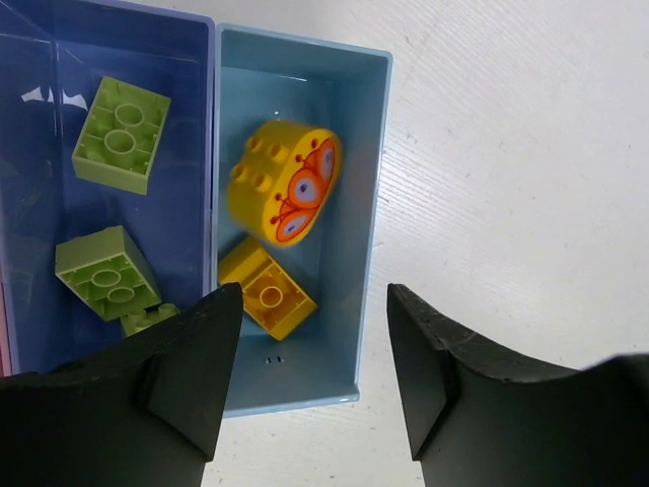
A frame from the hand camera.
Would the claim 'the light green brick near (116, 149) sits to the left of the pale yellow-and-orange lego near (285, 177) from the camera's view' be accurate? Yes
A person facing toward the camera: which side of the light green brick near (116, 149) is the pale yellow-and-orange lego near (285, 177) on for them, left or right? Left
